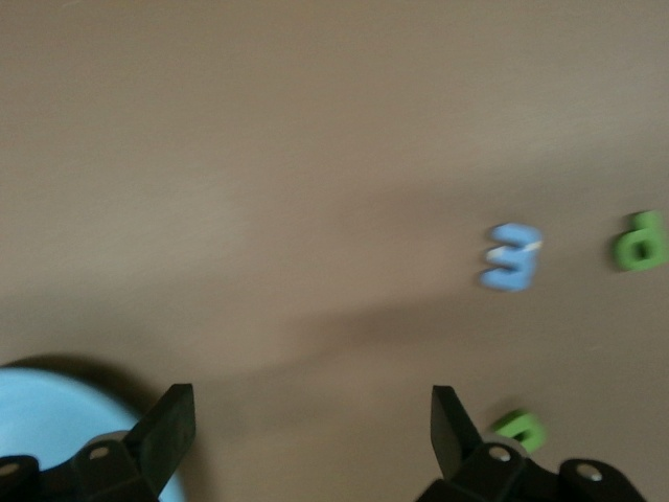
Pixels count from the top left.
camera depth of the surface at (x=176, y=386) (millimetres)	144
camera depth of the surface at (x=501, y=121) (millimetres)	236
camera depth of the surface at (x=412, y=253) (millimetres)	245
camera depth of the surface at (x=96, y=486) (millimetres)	88
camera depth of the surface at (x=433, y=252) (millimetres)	245
